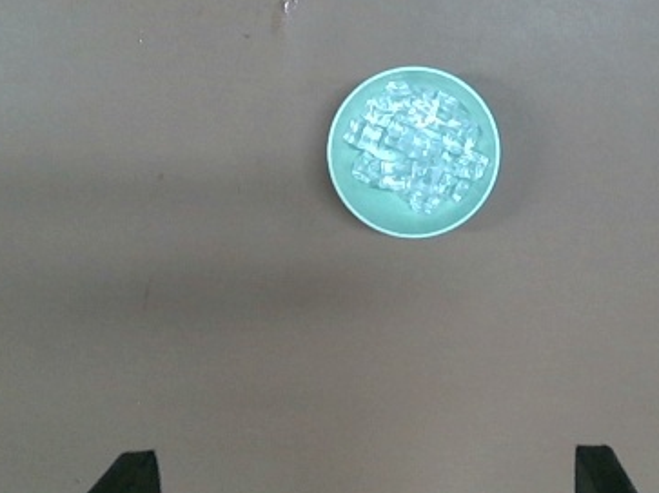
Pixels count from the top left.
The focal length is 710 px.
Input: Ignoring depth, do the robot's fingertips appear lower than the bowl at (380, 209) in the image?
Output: Yes.
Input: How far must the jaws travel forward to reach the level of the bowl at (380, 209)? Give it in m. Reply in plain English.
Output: The forward offset of the bowl at (380, 209) from the gripper's fingertips along the approach axis is 0.423 m.
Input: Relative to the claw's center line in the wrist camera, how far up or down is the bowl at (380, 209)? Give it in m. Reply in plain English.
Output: The vertical component of the bowl at (380, 209)'s offset from the gripper axis, in the wrist image, is 0.007 m up.
